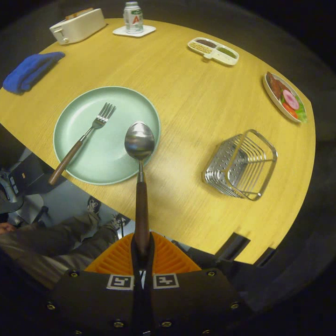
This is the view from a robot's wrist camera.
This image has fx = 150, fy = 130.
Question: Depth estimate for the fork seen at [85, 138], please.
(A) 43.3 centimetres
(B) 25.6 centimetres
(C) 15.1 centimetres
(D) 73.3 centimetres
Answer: B

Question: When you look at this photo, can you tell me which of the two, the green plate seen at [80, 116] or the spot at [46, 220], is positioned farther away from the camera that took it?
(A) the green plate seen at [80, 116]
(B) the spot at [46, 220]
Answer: B

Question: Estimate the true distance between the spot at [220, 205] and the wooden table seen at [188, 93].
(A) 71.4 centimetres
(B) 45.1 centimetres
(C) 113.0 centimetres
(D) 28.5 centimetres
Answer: D

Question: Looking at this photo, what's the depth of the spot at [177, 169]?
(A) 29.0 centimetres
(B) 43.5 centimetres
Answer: A

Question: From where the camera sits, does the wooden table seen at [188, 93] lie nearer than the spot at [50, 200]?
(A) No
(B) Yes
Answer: B

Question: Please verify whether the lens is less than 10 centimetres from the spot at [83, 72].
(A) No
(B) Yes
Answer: A

